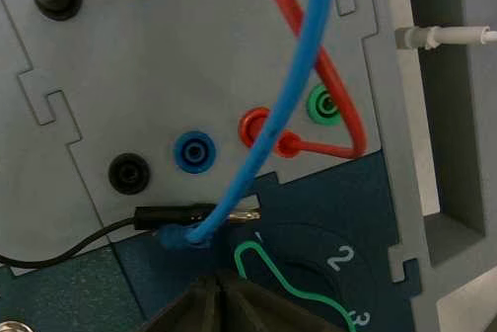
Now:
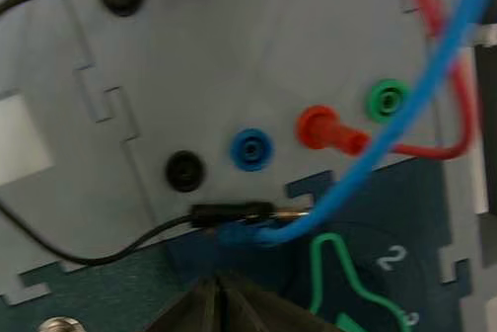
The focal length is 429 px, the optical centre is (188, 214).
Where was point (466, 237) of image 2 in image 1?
[414, 237]
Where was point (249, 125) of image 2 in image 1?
[192, 128]
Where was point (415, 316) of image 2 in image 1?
[367, 316]
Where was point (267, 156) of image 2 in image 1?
[211, 158]
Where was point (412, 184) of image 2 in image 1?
[357, 184]
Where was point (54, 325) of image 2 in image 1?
[4, 330]
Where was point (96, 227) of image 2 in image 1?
[42, 231]
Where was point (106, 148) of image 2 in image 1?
[49, 151]
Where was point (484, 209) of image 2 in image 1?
[436, 210]
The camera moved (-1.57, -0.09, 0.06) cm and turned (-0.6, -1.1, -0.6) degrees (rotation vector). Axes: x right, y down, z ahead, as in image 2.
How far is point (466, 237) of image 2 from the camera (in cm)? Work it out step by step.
Match in image 1: (414, 237)
Lens distortion: small
Corrected for the turn = (414, 237) rotated by (0.6, 1.1, 0.6) degrees = (424, 235)
Disparity in x = 424 - 466 = -42 px
Pixels from centre = 424 - 188 = 236 px
Depth = (focal length · move right - pixels from centre · move ahead) / disparity = (429 · (-1.57) - 236 · 0.06) / (-42) = (-673.53 - 14.16) / (-42) = -687.69 / (-42) = 16.4 cm
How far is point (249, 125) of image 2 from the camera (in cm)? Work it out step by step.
Match in image 1: (192, 128)
Lens distortion: small
Corrected for the turn = (192, 128) rotated by (0.6, 1.1, 0.6) degrees = (201, 123)
Disparity in x = 201 - 249 = -48 px
Pixels from centre = 201 - 188 = 13 px
Depth = (focal length · move right - pixels from centre · move ahead) / disparity = (429 · (-1.57) - 13 · 0.06) / (-48) = (-673.53 - 0.78) / (-48) = -674.31 / (-48) = 14.0 cm
